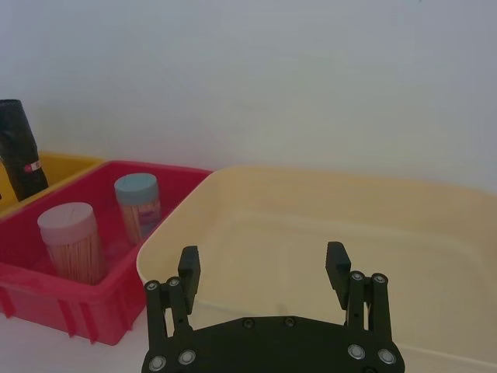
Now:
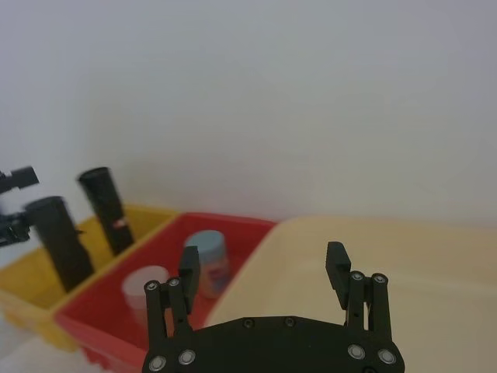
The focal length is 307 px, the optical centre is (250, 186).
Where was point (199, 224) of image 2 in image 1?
[128, 173]
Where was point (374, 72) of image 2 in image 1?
[318, 20]
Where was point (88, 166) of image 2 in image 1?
out of view
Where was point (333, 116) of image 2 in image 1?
[276, 62]
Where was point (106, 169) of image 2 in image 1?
[17, 101]
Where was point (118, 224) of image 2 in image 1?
[30, 166]
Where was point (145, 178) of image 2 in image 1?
[65, 120]
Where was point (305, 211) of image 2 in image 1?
[241, 161]
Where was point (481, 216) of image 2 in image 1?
[395, 166]
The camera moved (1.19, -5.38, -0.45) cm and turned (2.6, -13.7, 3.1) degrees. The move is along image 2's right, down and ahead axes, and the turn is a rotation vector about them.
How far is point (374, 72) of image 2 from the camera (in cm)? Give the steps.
Match in image 1: (318, 20)
Lens distortion: small
With the camera's turn undone = (318, 20) rotated by (-2.6, 13.7, -3.1) degrees = (388, 19)
Parallax in y = 19 - 72 = -53 px
Pixels from centre = 19 - 186 = -167 px
Depth = (focal length * move down - pixels from centre * move ahead) / parallax = (307 * (-5.38) - (-167) * (-0.45)) / (-53) = (-1651.66 - 75.15) / (-53) = -1726.81 / (-53) = 32.6 cm
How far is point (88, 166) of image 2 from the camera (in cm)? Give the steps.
Match in image 1: out of view, so can't triangulate
Estimated depth ~ 59.6 cm
